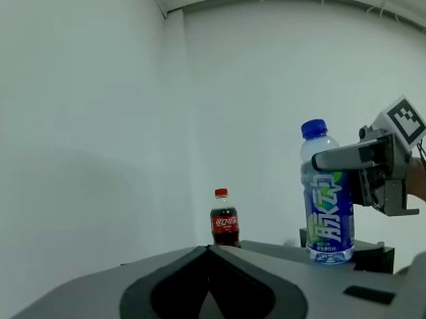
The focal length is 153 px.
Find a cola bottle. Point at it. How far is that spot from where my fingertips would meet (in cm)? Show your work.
Where the fingertips would meet: pixel (212, 236), depth ≈ 11.0 cm
Cola bottle: pixel (224, 220), depth ≈ 31.0 cm
Forward = object depth − fingertip depth = 31.0 − 11.0 = 20.0 cm
Right of the fingertips ≈ 4.0 cm
Down from the fingertips ≈ 6.0 cm
Total distance = √(forward² + right² + down²) = √(20.0² + 4.0² + 6.0²) = 21.3 cm
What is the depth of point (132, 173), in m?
0.494
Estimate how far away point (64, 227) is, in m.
0.243
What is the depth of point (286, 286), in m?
0.050
